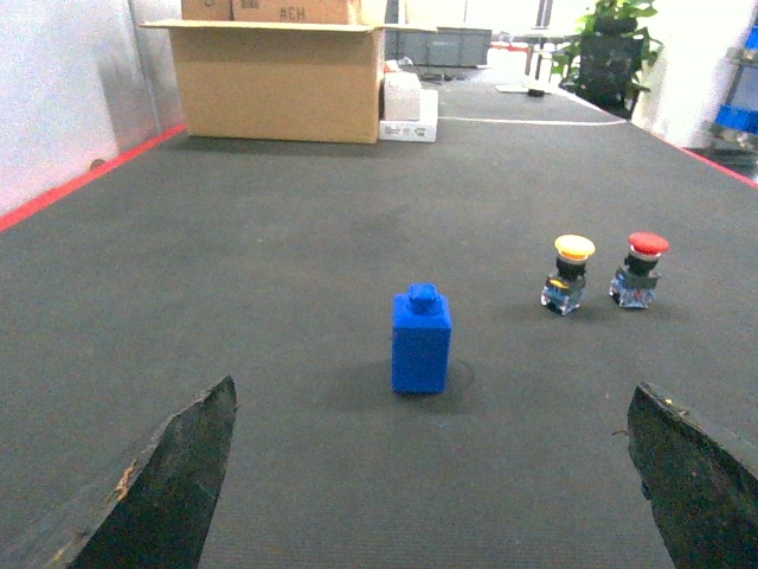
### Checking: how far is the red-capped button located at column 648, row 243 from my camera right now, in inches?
19.6 inches

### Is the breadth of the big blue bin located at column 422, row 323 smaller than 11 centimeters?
yes

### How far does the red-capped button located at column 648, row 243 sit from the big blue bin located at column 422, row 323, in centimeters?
28.2 centimeters

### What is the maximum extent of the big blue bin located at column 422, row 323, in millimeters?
95 millimeters

